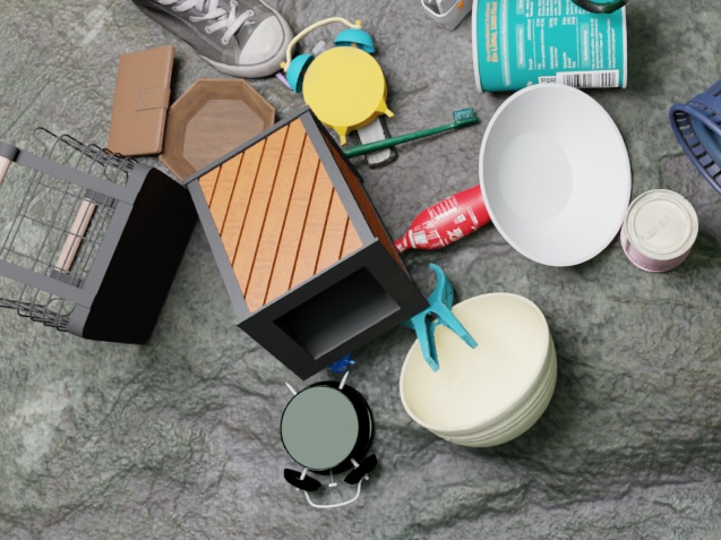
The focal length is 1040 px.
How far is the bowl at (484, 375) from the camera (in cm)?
95.3
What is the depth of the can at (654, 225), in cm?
97.3
